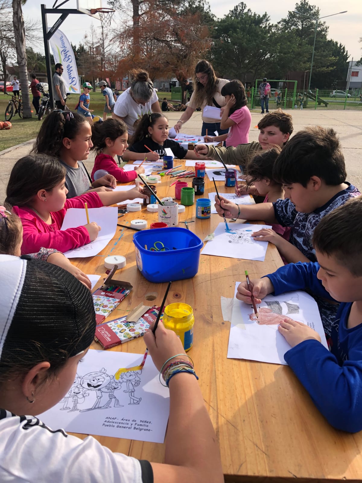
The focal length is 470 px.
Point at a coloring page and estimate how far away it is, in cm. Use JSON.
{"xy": [114, 400], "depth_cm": 89.0}
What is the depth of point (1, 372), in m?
0.69
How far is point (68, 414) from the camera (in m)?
0.87
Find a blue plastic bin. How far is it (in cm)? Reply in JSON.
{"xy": [168, 258], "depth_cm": 121.6}
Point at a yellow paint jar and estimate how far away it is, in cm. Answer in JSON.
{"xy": [180, 322], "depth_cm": 97.1}
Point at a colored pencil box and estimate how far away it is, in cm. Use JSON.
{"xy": [124, 329], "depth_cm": 107.0}
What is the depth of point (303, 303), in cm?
117.3
